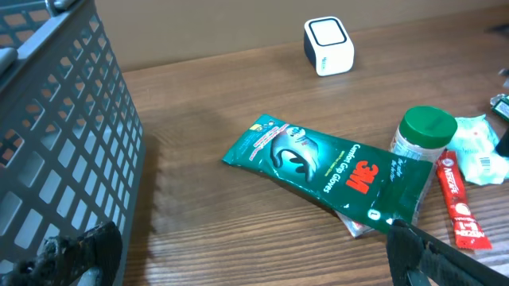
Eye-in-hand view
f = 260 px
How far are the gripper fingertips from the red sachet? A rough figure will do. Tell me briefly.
The gap is 35 cm.
